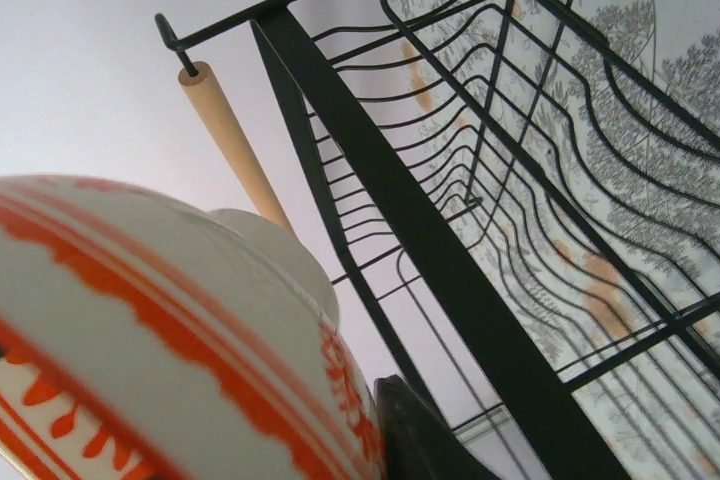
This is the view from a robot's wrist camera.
<question>How far does the TCP still need to travel forward to reach the level of the dish rack @ column 561, row 284? (Unit: cm)</question>
<answer>roughly 25.4 cm</answer>
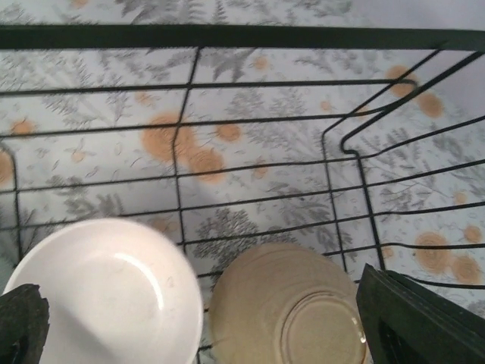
<question>How far does the TCP still need to travel forward to reach the level of the tan bowl @ column 284, row 316? (Unit: cm)</question>
<answer>roughly 7.0 cm</answer>
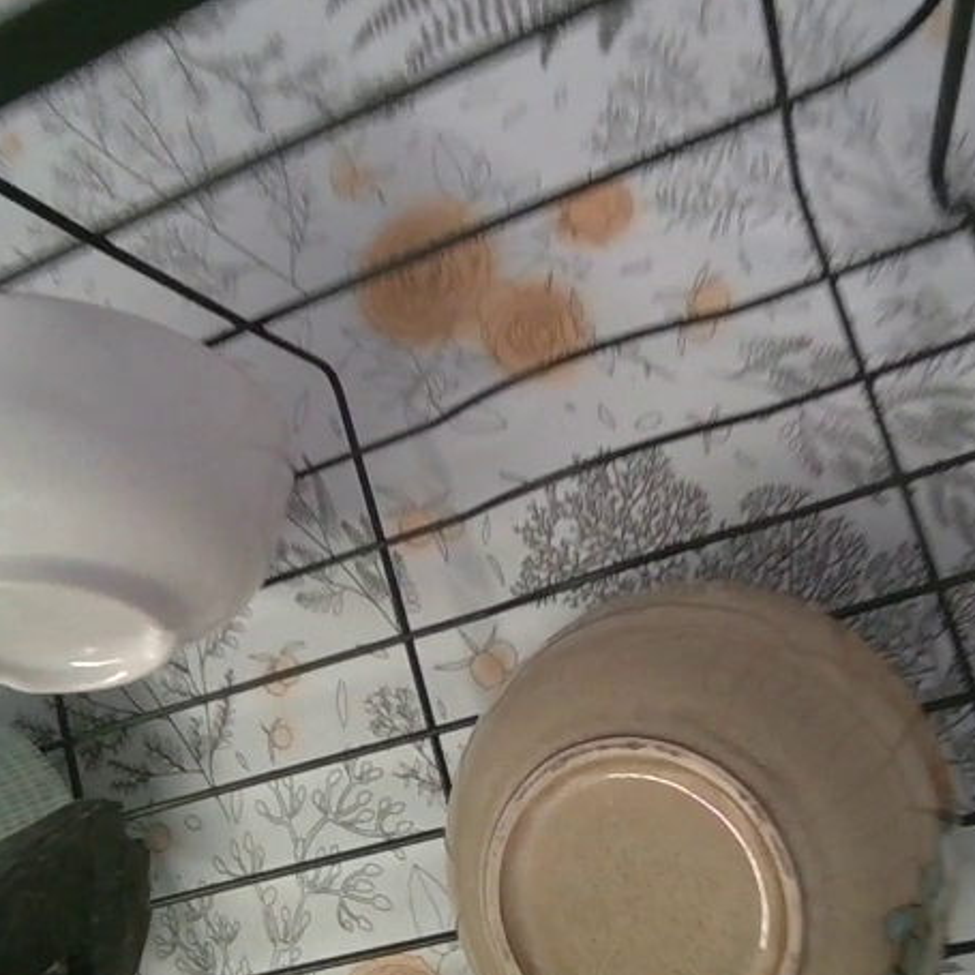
<question>How far does the TCP still need to travel forward to reach the level of the tan bowl @ column 703, row 804? (Unit: cm)</question>
<answer>roughly 5.2 cm</answer>
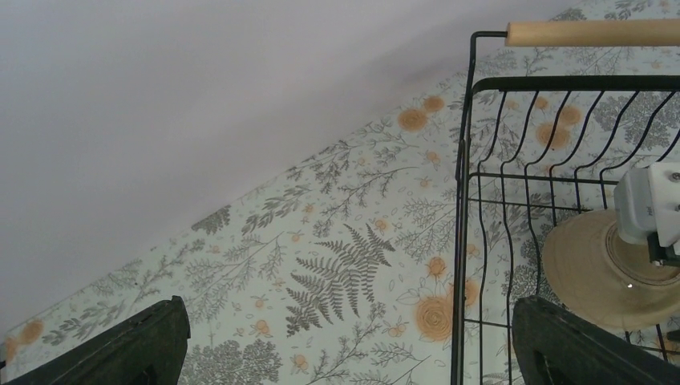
<question>How far does the TCP still need to travel forward to reach the level of the tan bowl @ column 619, row 292? (Unit: cm)</question>
<answer>roughly 15.6 cm</answer>
